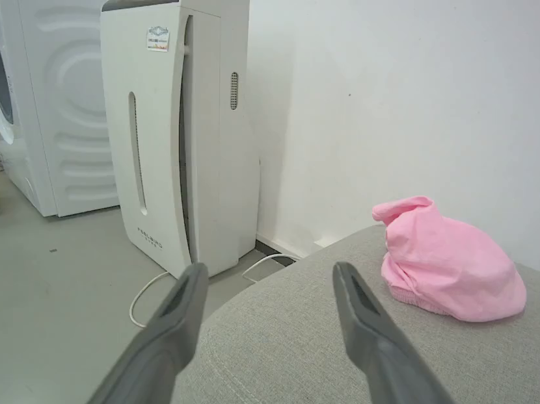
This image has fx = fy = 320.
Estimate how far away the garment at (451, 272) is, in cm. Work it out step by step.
Real size ≈ 17.1 cm
Endpoints: (385, 232), (518, 314)
Size in the image = √((518 − 385)² + (314 − 232)²) = 156 px
Depth = focal length × real size ÷ size in the image = 320 × 17.1 ÷ 156 = 35.1 cm
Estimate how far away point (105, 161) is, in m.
1.351
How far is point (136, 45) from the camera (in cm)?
78.5
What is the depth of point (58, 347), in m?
0.752
